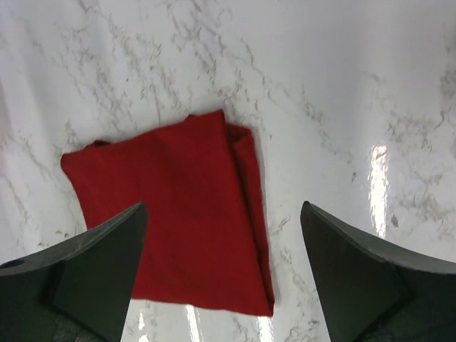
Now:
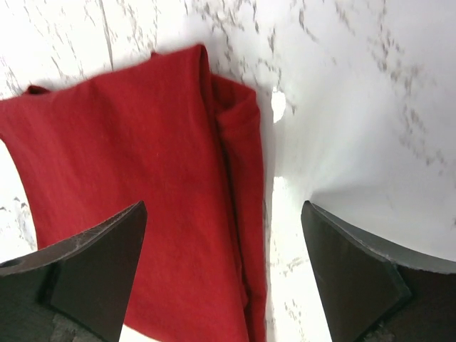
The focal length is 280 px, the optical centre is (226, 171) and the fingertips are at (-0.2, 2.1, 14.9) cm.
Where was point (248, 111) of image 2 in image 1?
[248, 141]
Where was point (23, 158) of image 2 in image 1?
[86, 191]
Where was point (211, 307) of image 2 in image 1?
[237, 264]
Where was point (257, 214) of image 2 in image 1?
[258, 197]
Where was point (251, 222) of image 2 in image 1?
[255, 202]
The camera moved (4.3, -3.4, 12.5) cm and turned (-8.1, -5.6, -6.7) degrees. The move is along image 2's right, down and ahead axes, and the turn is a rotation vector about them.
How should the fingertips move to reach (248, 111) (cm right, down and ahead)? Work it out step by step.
Match in image 1: (248, 141)
Lens distortion: small
Corrected for the turn = (248, 141) rotated by (8.1, 5.6, 6.7) degrees = (283, 104)
Parallax in x = 283 - 248 = 35 px
Pixels from centre = 283 - 226 = 57 px
Depth = (focal length · move right - pixels from centre · move ahead) / parallax = (280 · 4.3 - 57 · 12.5) / 35 = (1204 - 712.5) / 35 = 491.5 / 35 = 14.0 cm
Right of the camera = (x - centre x) · depth / focal length = (248 - 226) · 14.0 / 280 = 1.1 cm
Down from the camera = (y - centre y) · depth / focal length = (111 - 171) · 14.0 / 280 = -3.0 cm
From the fingertips = (right, down, depth) - fingertips = (1.1, -3.0, 14.0) - (-0.2, 2.1, 14.9) = (1.3, -5.1, -0.9) cm
Would the fingertips close on that exact spot? no
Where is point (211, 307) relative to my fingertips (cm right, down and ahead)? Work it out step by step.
Match in image 1: (237, 264)
Lens distortion: small
Corrected for the turn = (237, 264) rotated by (8.1, 5.6, 6.7) degrees = (255, 224)
Parallax in y = 224 - 307 = -83 px
Pixels from centre = 224 - 171 = 53 px
Depth = (focal length · move down - pixels from centre · move ahead) / parallax = (280 · (-3.4) - 53 · 12.5) / (-83) = (-952 - 662.5) / (-83) = -1614.5 / (-83) = 19.5 cm
Right of the camera = (x - centre x) · depth / focal length = (211 - 226) · 19.5 / 280 = -1.0 cm
Down from the camera = (y - centre y) · depth / focal length = (307 - 171) · 19.5 / 280 = 9.5 cm
From the fingertips = (right, down, depth) - fingertips = (-1.0, 9.5, 19.5) - (-0.2, 2.1, 14.9) = (-0.8, 7.4, 4.6) cm
Would the fingertips close on that exact spot? no
